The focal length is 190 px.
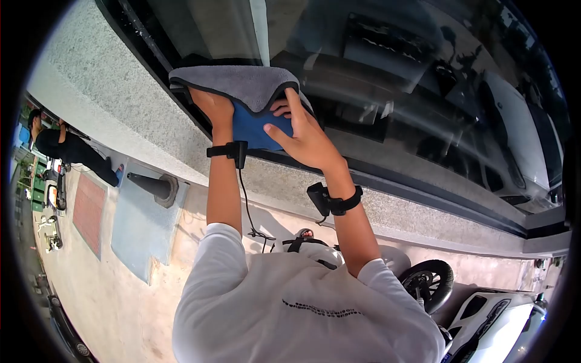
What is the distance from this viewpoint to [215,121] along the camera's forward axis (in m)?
0.373

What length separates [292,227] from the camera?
1.435m

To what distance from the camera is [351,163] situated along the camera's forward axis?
576mm

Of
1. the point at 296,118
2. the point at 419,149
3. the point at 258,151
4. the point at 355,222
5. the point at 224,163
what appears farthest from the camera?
the point at 419,149

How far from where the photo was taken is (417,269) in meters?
1.141

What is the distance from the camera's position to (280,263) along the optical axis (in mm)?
389

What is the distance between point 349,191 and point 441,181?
1.748 feet

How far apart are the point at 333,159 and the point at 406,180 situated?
15.75 inches

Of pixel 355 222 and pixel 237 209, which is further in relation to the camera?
pixel 237 209

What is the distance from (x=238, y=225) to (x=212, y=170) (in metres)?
0.134

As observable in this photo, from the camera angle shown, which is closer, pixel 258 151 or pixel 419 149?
pixel 258 151

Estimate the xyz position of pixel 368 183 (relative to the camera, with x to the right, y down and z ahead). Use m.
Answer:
(0.236, 0.001, 0.554)

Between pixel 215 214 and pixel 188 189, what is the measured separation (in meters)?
1.463

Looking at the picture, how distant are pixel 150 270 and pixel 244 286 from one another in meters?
1.955

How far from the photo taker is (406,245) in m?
1.314

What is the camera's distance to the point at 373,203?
0.559 meters

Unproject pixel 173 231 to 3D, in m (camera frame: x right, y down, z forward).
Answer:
(-1.136, 0.451, 1.448)

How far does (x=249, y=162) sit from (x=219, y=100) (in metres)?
0.303

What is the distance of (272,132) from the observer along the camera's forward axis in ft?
0.974

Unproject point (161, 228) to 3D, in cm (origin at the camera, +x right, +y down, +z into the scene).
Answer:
(-126.4, 43.2, 141.5)

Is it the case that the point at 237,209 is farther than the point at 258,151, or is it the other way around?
the point at 258,151

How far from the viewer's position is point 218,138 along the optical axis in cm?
38.5

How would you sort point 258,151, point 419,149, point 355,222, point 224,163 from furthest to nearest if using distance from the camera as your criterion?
point 419,149 → point 258,151 → point 224,163 → point 355,222
